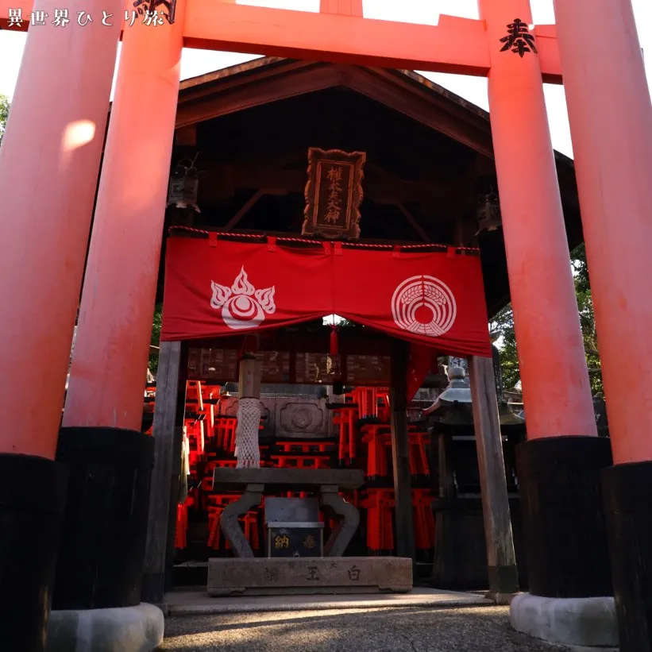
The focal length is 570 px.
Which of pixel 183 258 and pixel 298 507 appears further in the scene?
pixel 298 507

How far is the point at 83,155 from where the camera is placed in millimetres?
3238

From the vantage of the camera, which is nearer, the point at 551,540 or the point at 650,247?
the point at 650,247

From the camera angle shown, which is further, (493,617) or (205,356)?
(205,356)

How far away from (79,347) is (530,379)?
3448 millimetres

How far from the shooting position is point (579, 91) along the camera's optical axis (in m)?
3.53

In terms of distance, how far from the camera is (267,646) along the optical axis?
378 cm

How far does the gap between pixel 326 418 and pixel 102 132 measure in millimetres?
13488

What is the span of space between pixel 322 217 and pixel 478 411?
313 cm

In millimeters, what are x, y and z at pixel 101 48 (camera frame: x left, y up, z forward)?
(1393, 1723, 3518)

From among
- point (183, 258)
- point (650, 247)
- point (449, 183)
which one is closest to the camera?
point (650, 247)

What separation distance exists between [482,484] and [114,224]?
5.00 meters

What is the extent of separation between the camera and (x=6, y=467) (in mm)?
2453

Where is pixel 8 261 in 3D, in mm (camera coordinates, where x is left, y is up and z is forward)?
(1581, 320, 2824)

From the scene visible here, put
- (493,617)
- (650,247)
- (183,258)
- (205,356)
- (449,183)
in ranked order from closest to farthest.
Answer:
(650,247) < (493,617) < (183,258) < (449,183) < (205,356)

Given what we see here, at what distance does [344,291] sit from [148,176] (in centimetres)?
295

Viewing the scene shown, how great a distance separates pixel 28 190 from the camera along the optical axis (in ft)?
9.80

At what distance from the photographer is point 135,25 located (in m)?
5.13

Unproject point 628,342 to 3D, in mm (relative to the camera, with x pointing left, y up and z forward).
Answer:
(-1584, -87, 2971)

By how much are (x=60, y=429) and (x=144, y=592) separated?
273 centimetres

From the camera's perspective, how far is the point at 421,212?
823cm

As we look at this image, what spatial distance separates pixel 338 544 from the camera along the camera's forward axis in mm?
8023

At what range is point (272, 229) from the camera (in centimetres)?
960
